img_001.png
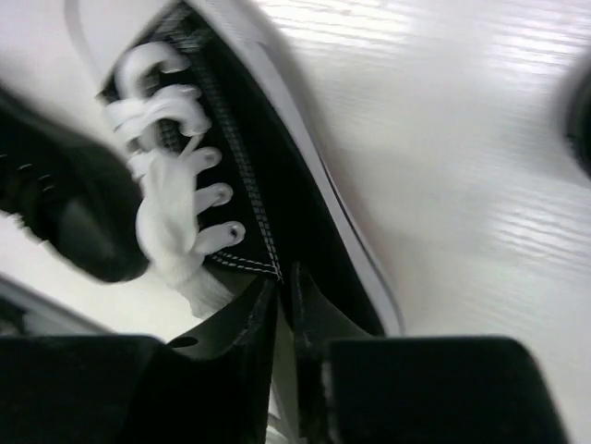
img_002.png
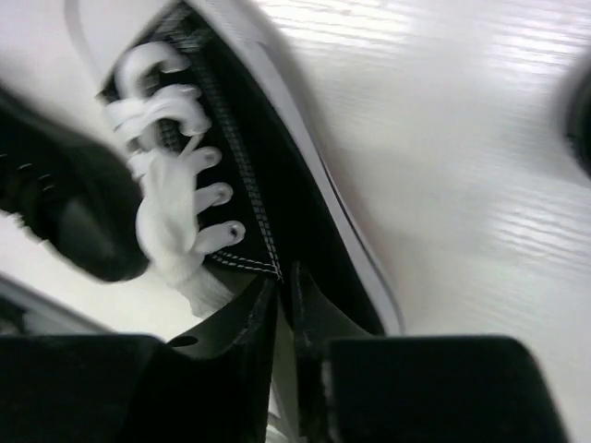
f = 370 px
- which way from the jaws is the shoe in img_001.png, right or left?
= left
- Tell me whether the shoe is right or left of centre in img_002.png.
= left
